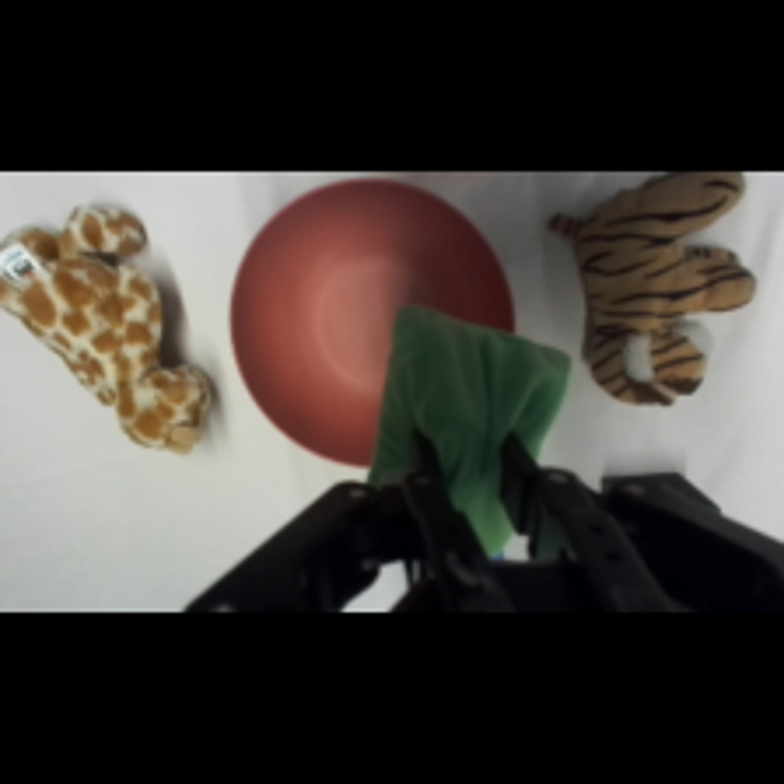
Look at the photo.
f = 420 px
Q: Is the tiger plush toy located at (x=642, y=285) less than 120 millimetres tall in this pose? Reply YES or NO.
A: YES
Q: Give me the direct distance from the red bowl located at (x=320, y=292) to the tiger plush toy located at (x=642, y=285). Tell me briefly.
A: Somewhere around 207 millimetres.
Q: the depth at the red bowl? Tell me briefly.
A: About 311 millimetres.
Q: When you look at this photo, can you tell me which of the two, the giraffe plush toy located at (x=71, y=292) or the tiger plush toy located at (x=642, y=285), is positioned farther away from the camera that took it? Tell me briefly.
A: The giraffe plush toy, by depth.
